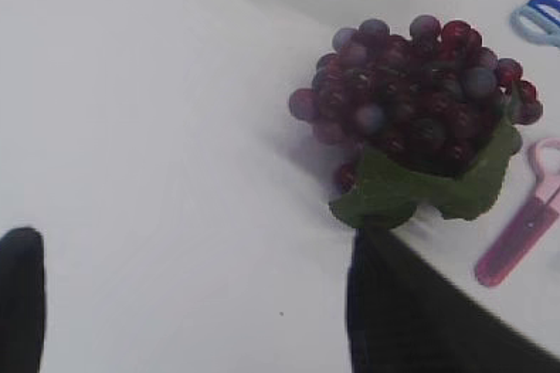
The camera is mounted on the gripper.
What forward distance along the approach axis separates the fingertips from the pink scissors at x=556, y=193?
around 0.269 m
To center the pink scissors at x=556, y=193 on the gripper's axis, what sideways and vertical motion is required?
0.218 m to the right; 0.134 m down
